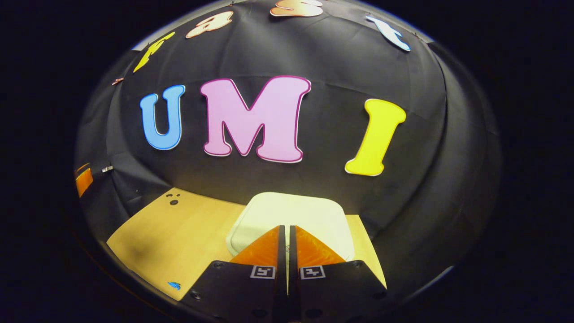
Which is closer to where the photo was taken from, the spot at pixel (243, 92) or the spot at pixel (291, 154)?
the spot at pixel (243, 92)

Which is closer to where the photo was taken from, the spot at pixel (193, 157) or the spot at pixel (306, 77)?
the spot at pixel (306, 77)

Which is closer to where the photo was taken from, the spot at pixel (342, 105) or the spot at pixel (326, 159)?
the spot at pixel (342, 105)

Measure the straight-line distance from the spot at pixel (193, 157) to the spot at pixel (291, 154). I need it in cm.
around 40.5cm

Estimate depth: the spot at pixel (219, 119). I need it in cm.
around 40.4cm

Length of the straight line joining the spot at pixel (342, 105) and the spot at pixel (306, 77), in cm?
around 13.6cm

